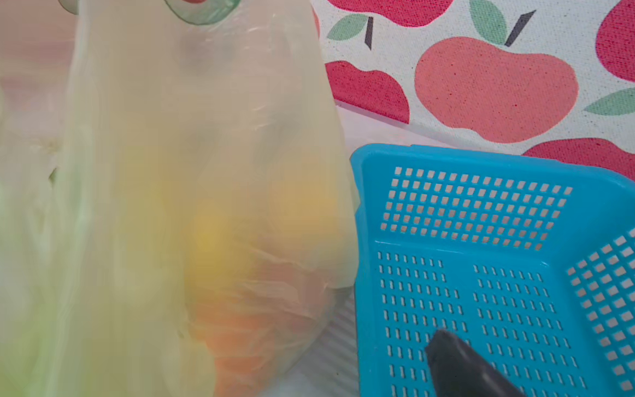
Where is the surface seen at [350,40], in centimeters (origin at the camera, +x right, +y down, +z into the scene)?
(4.8, -22.9, 56.0)

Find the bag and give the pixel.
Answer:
(150, 116)

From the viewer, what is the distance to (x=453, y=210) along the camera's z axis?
0.416 meters

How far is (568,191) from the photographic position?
0.400 meters

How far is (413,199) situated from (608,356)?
0.199m

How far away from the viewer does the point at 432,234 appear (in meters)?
0.435

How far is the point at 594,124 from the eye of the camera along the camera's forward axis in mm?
522

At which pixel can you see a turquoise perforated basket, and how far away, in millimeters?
(520,285), 437 millimeters

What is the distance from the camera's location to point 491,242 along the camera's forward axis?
0.441 m

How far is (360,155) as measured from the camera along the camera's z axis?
14.54 inches

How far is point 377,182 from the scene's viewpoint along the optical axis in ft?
1.280

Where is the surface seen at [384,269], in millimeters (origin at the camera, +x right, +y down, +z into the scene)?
(66, 67, 419)

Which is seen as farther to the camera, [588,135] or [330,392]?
[588,135]

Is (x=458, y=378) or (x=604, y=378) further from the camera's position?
(x=604, y=378)

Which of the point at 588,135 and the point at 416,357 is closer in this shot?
the point at 416,357

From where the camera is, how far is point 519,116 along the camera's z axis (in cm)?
55.0

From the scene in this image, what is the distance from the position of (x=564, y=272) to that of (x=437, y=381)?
40.0 centimetres

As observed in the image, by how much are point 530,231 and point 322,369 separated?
253 mm

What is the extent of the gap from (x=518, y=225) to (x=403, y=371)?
186 millimetres
